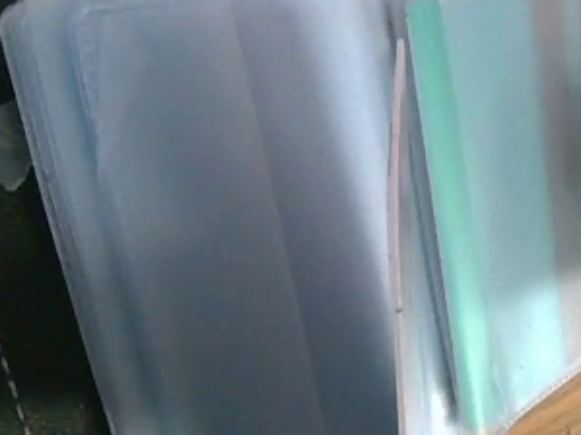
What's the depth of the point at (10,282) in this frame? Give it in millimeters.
92 millimeters.

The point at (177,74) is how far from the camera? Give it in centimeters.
10.0 centimeters.

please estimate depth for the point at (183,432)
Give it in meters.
0.102 meters.

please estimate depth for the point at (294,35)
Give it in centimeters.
11.4 centimeters.

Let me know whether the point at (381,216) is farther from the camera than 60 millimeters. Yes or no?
Yes.

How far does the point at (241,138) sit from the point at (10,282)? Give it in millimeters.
35 millimeters.

